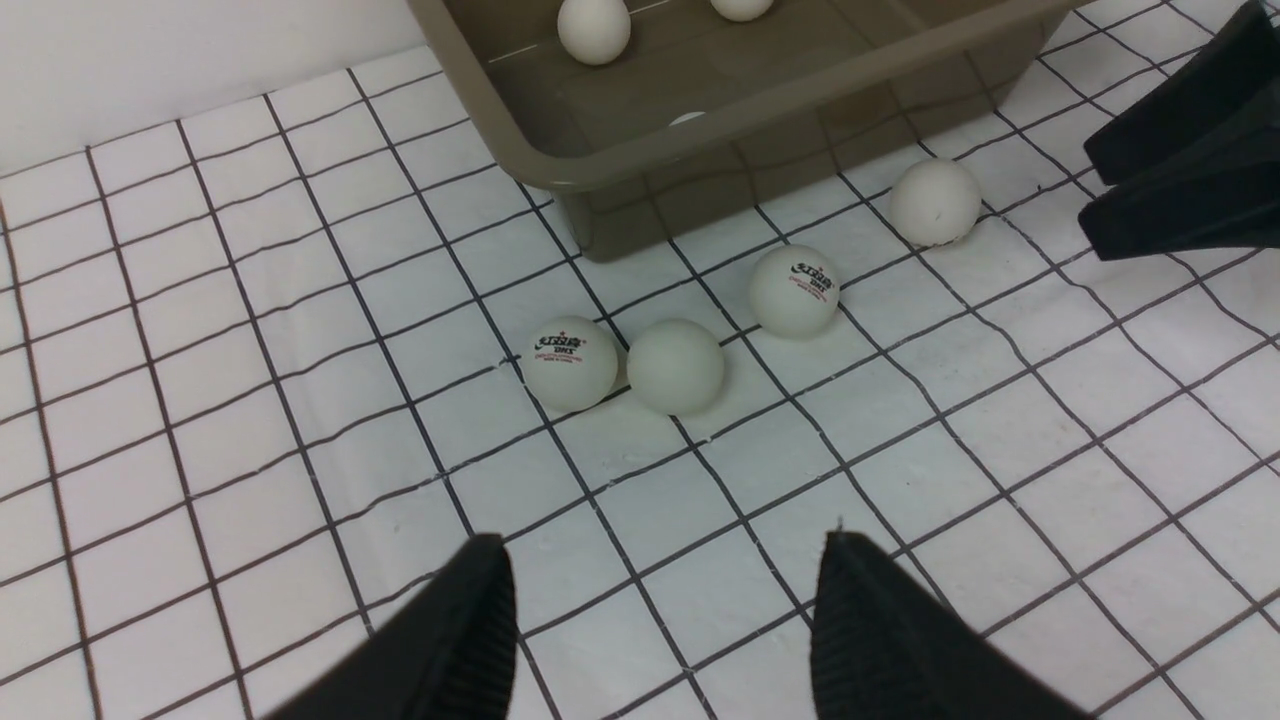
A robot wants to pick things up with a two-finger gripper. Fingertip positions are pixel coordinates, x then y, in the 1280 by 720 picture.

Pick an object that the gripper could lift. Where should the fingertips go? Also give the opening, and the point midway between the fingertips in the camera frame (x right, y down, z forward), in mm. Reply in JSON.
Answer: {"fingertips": [[721, 299], [857, 319]], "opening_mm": 59, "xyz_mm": [64, -27, 396]}

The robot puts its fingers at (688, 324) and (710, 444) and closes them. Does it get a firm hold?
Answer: Yes

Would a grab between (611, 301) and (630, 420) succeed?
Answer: No

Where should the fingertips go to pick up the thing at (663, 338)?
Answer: [[658, 315], [697, 461]]

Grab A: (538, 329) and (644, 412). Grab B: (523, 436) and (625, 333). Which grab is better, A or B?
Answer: B

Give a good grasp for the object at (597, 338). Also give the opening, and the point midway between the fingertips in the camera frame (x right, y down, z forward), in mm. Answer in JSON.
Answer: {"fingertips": [[521, 327], [635, 441]], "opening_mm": 77, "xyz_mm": [-29, 4, 378]}

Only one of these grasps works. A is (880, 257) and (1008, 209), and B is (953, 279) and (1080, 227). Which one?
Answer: A

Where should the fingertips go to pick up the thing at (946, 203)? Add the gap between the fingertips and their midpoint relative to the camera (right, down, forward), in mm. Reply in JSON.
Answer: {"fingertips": [[872, 238], [998, 209]], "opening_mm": 63, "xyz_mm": [136, -69, 423]}

